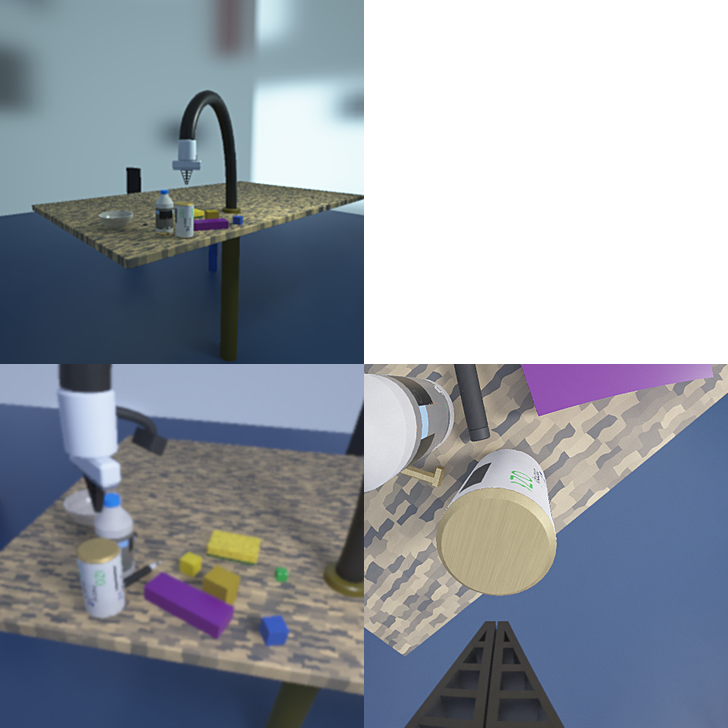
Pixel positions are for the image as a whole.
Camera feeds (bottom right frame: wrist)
The marker is positioned to the gripper's left.
For the tool tip to get to the hex key, move it 8 centimeters left, 1 centimeter up and 18 centimeters forward.
Seen from the hand camera, aiming at the marker calls for a shift up.
Relative to where the jaws point in the wrist view, the can is 1 centimeter up.
The axial distance from the jaws to the marker is 17 centimeters.
